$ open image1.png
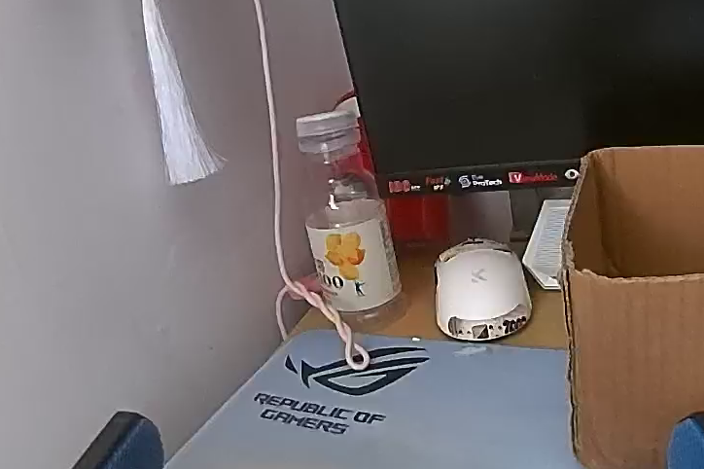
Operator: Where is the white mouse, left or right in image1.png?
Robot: Right
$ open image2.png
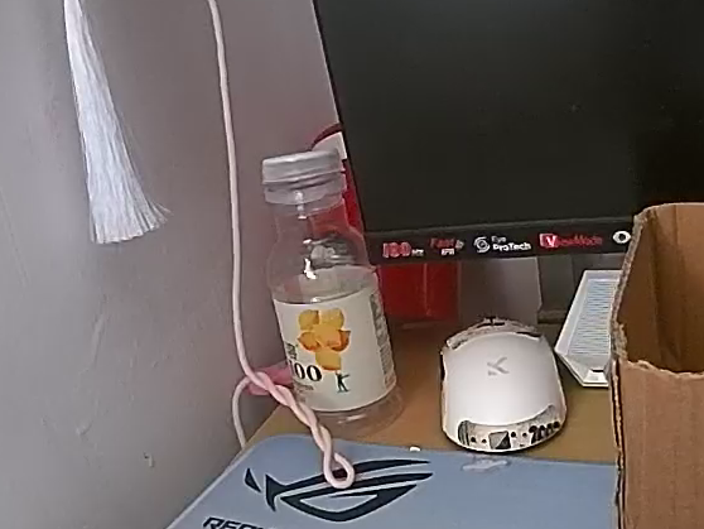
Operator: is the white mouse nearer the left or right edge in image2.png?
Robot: Right
